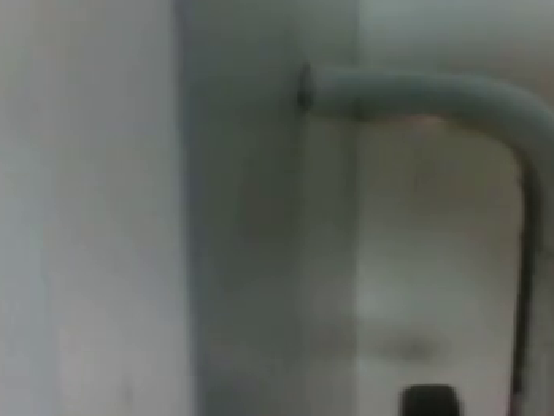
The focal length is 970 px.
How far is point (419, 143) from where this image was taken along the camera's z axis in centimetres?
14.0

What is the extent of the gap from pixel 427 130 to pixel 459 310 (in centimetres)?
2.9

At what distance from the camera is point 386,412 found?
0.155 meters

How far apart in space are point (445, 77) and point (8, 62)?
2.94 inches

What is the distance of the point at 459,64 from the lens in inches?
5.44

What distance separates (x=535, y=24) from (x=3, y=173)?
3.66 inches

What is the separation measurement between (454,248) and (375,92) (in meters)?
0.029

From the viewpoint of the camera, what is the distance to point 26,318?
0.177 metres

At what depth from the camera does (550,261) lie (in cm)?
13.6

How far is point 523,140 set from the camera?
0.436ft

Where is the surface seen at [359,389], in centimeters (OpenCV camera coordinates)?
(1.3, 2.9, 15.6)

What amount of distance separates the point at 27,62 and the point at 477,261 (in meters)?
0.080

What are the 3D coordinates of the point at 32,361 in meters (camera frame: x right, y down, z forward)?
(-0.043, 0.027, 0.179)

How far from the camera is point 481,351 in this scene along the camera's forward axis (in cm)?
14.7

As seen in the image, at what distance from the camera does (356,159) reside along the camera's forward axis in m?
0.143

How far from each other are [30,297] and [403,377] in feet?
0.223

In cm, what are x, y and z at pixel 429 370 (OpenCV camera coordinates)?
(2.4, 2.5, 15.1)

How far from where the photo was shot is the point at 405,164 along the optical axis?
142 mm
